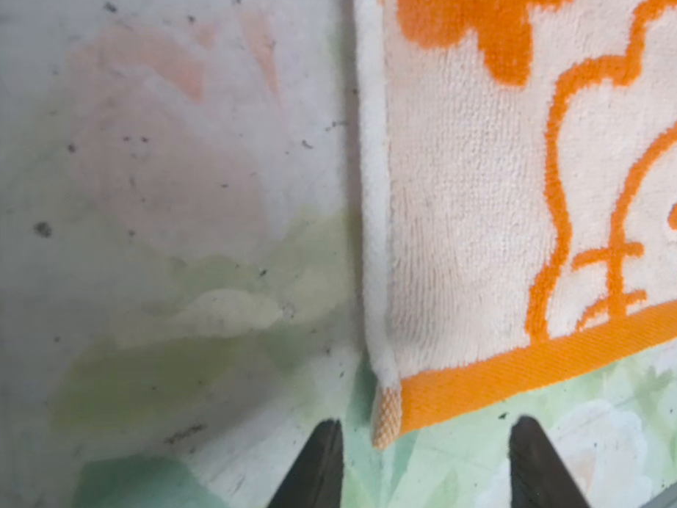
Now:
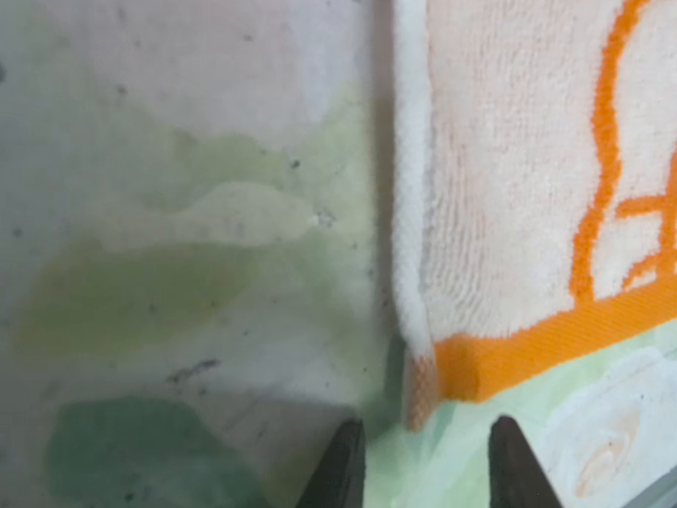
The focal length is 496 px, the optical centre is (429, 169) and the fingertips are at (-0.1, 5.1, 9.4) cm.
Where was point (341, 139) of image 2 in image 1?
[300, 249]
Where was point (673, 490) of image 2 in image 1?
out of view
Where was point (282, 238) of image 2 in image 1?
[254, 329]
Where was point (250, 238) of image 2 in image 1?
[228, 330]
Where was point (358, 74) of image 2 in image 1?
[312, 200]
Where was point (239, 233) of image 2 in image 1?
[219, 328]
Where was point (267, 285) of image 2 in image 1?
[243, 365]
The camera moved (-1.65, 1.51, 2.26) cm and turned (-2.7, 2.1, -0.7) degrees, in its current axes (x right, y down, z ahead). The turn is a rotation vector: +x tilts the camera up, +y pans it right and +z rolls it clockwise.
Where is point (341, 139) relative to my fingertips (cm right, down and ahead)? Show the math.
Same point in image 1: (300, 249)
Lens distortion: small, but non-square pixels can throw off triangulation
Depth ≈ 8.0 cm
Right of the camera = (x − centre x) × depth ÷ focal length = (341 − 429) × 8.0 ÷ 496 = -1.4 cm
Down from the camera = (y − centre y) × depth ÷ focal length = (139 − 169) × 8.0 ÷ 496 = -0.5 cm
From the fingertips = (right, down, depth) − fingertips = (-1.4, -0.5, 8.0) − (-0.1, 5.1, 9.4) = (-1.3, -5.6, -1.4) cm
If I closed now, would that point be between the fingertips? no
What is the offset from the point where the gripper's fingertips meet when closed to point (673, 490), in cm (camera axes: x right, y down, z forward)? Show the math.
Same point in image 1: out of view, so can't triangulate
Depth ≈ 19.0 cm
Right of the camera ≈ 9.4 cm
Down from the camera ≈ 11.5 cm
From the fingertips = (right, down, depth) − fingertips = (9.4, 11.5, 19.0) − (-0.1, 5.1, 9.4) = (9.5, 6.4, 9.6) cm
If I closed now, would that point be between the fingertips? no
